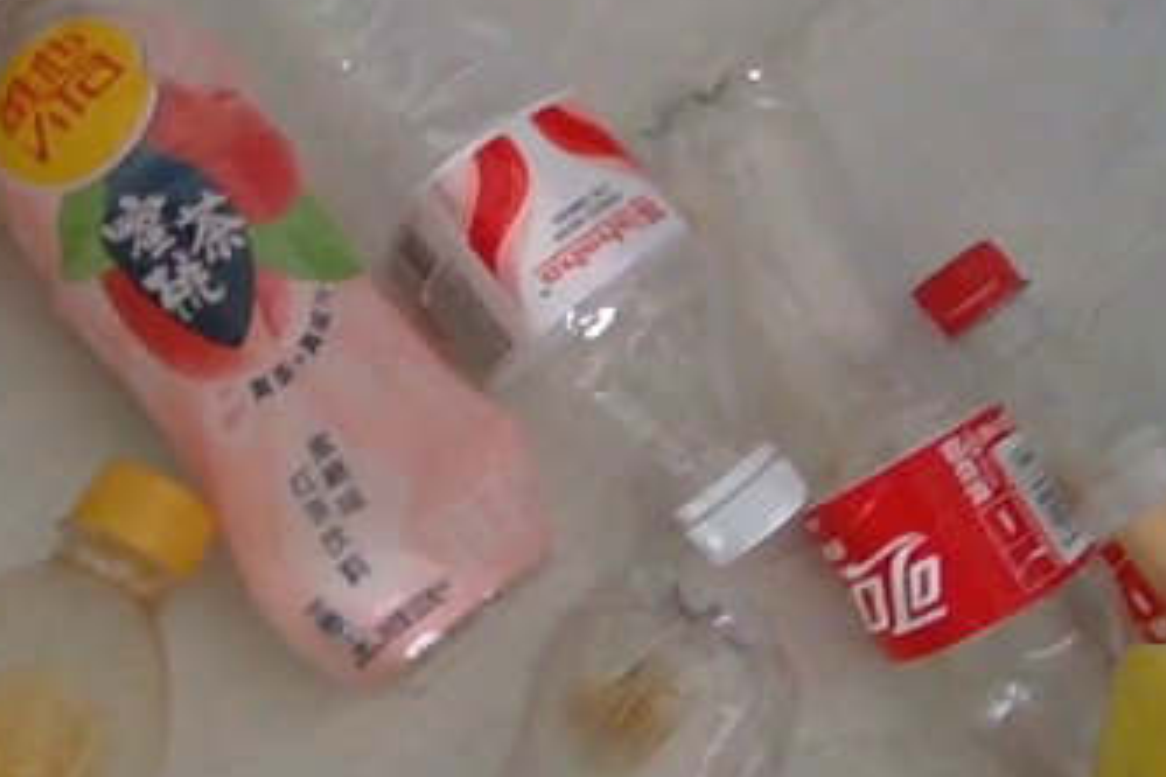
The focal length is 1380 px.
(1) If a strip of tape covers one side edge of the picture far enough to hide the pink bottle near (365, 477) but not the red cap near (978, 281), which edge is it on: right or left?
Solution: left
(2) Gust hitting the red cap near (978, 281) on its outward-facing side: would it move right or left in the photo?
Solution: left
